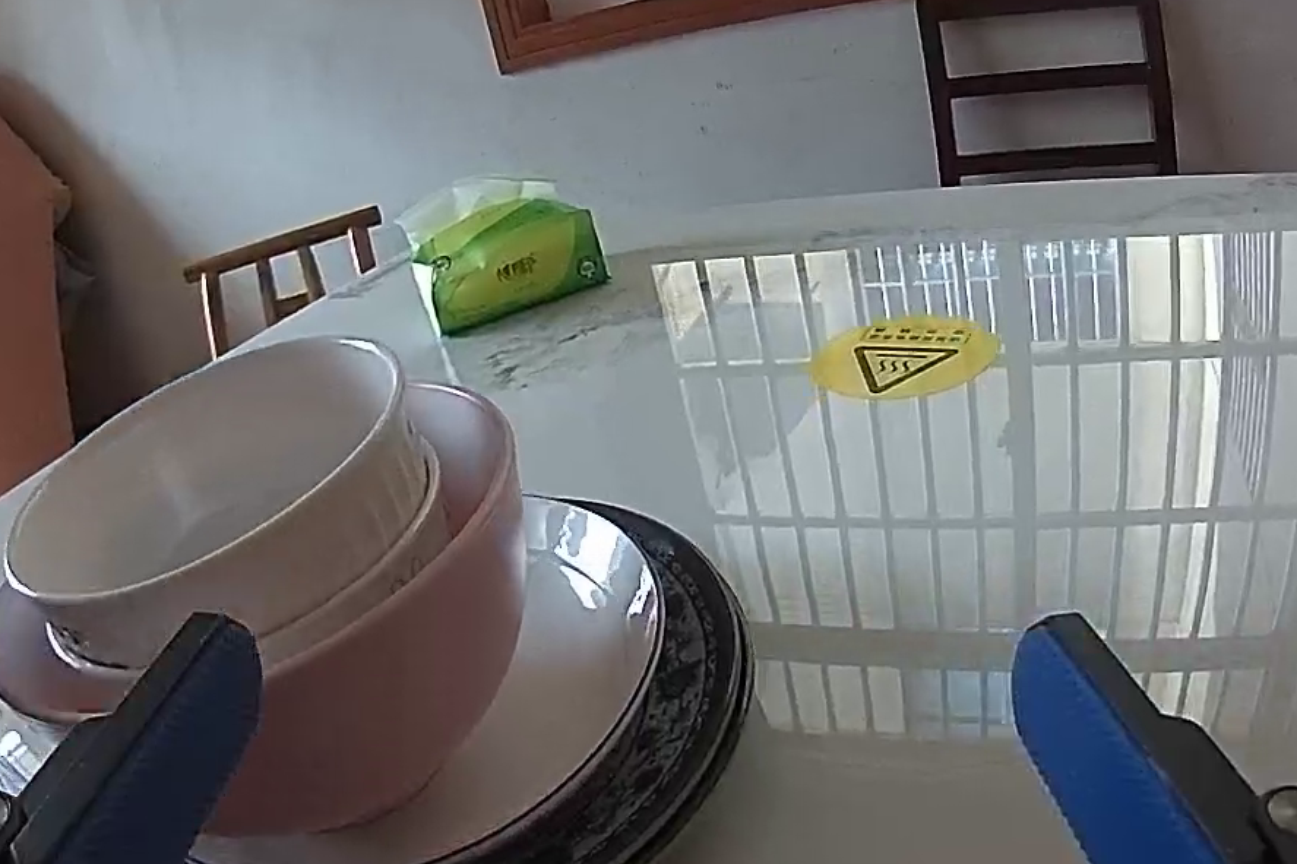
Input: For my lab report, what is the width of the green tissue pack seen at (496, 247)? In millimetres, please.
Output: Something like 133mm.
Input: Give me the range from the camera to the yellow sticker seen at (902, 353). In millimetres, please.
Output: Roughly 445mm.
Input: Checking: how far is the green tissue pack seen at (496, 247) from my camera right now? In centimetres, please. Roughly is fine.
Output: Roughly 64cm from the viewpoint.
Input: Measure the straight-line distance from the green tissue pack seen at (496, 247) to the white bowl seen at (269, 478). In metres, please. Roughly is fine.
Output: roughly 0.43m
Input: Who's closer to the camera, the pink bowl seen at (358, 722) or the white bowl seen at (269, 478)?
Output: The pink bowl is closer to the camera.
